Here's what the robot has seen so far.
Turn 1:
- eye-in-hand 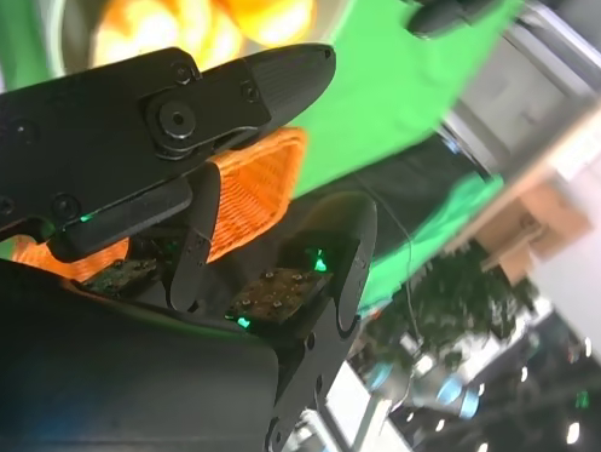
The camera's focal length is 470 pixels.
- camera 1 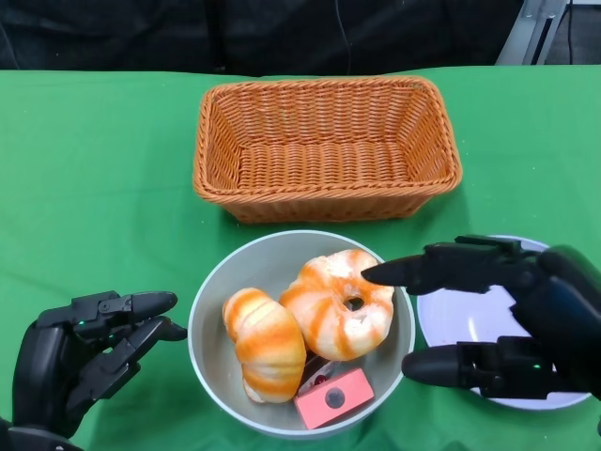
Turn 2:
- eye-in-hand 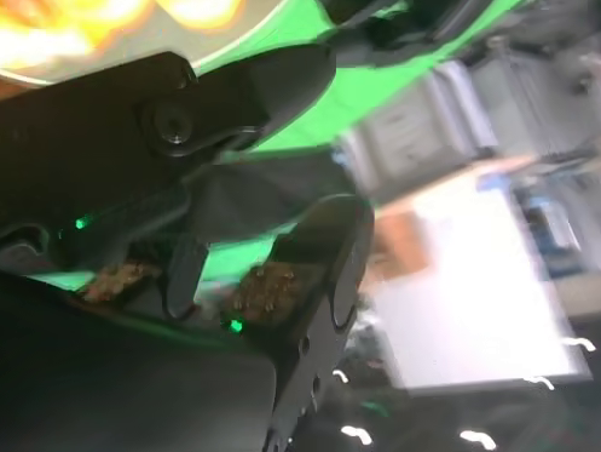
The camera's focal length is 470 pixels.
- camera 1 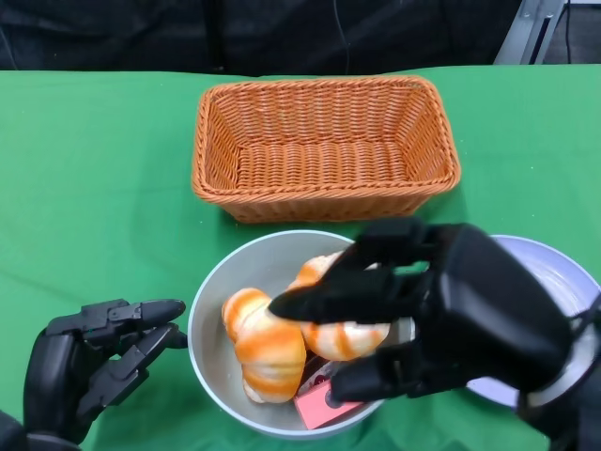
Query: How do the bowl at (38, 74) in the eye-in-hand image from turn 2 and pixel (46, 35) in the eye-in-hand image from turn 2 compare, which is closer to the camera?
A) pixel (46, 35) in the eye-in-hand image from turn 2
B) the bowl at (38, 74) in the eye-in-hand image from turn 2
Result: A
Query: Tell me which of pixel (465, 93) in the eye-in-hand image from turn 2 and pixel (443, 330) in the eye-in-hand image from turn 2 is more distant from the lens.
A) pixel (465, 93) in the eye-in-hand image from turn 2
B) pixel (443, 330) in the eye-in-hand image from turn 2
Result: B
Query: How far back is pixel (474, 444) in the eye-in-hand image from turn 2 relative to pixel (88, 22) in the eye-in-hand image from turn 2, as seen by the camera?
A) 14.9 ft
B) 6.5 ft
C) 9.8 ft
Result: A
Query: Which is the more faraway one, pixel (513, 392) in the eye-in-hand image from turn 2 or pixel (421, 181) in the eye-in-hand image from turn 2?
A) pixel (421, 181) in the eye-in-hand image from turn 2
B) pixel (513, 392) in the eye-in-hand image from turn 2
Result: B
